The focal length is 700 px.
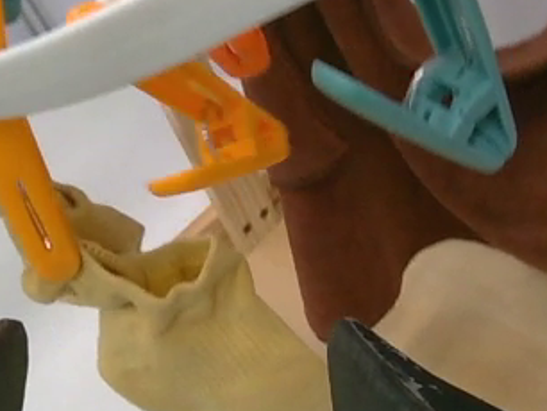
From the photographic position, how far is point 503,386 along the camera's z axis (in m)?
0.49

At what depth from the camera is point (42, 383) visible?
622mm

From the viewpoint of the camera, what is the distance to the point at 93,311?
2.177ft

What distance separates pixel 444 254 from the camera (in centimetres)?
58.3

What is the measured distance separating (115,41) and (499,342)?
44.0cm

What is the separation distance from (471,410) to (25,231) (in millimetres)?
145

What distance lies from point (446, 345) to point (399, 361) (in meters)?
0.43

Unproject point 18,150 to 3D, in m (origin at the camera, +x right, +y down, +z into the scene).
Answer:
(-0.071, -0.015, 0.189)

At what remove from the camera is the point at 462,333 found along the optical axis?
0.53m

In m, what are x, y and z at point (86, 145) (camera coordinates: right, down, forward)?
(-0.232, -0.074, 0.854)

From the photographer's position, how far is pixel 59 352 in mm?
641

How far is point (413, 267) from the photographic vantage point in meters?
0.58

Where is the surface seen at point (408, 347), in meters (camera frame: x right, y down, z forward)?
(0.100, 0.107, 0.534)

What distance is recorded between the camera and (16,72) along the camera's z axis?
15.5cm

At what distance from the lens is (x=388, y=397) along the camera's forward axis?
106 mm
